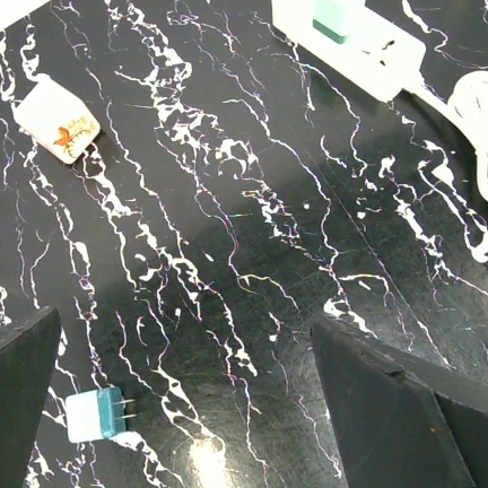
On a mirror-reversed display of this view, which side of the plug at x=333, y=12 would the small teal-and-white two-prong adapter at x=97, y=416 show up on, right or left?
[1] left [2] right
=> [2]
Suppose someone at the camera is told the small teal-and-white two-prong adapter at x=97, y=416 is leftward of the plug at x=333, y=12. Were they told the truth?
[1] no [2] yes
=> [2]
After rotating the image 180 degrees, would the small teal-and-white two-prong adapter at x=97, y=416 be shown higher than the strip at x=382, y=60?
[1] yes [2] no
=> [1]
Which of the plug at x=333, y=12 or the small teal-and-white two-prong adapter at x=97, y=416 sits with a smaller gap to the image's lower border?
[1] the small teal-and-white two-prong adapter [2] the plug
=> [1]
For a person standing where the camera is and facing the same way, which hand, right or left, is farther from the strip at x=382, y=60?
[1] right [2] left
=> [2]
